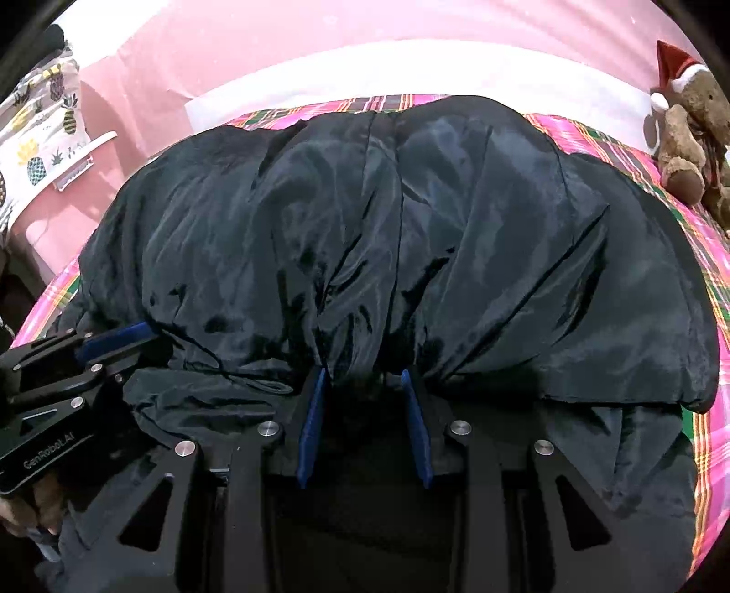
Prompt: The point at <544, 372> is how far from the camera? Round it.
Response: 10 cm

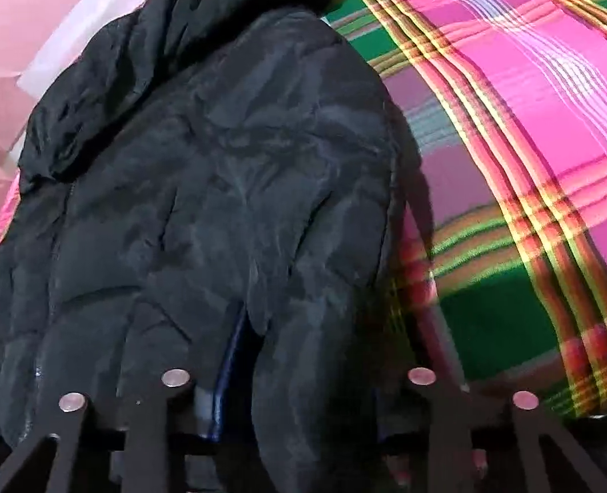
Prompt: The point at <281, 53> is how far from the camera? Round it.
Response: 17 cm

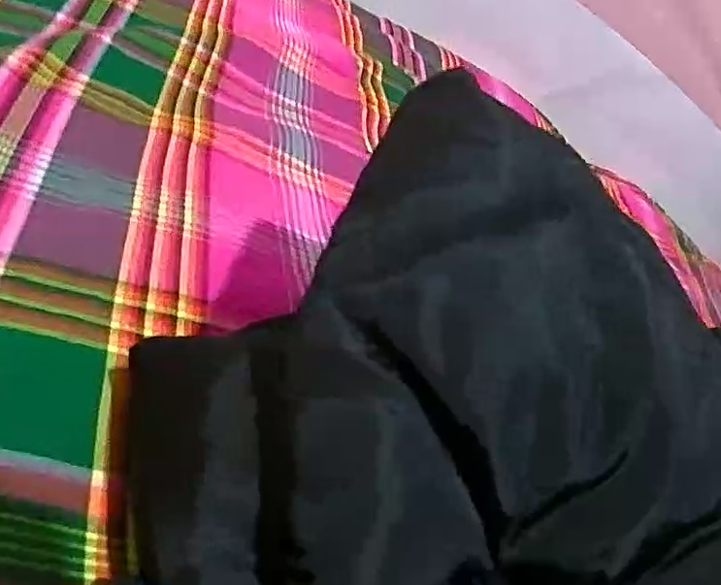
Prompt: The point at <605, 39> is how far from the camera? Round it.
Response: 67 cm

